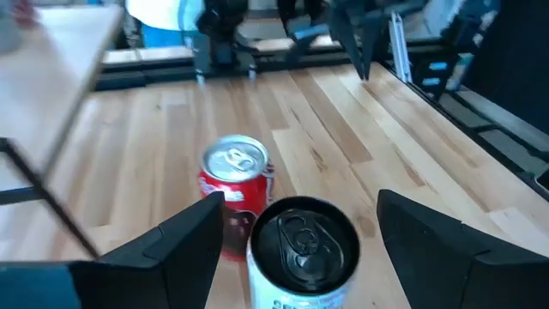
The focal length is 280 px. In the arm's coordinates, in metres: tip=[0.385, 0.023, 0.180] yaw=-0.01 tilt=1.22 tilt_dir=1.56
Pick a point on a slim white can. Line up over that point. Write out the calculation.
Slim white can: at (299, 257)
Spot straight below the gripper: (298, 246)
Gap right in the picture ≈ 0.001 m
Gap up in the picture ≈ -0.005 m
Picture right, in the arm's axes = (cos(yaw), sin(yaw)) = (cos(-0.01), sin(-0.01)) = (1.000, -0.010)
Picture up, in the arm's axes = (-sin(yaw), cos(yaw)) = (0.010, 1.000)
Move = gap right × picture right + gap up × picture up = 0.001 × (1.000, -0.010) + (-0.005) × (0.010, 1.000) = (0.001, -0.005) m
Target = tip + move = (0.385, 0.023) + (0.001, -0.005) = (0.386, 0.018) m
Length of the move = √(0.001² + (-0.005)²) = 0.005 m
Lined up to begin with (within 0.02 m)? 0.005 < 0.02, so yes
